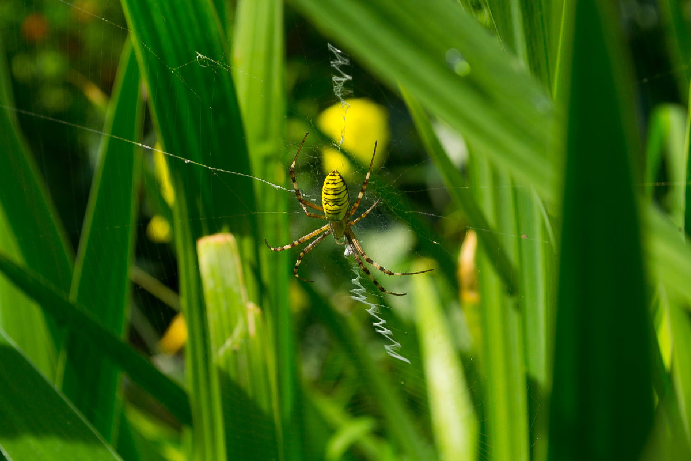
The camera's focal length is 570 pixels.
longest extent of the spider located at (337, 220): 3.6 cm
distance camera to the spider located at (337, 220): 12.6 cm
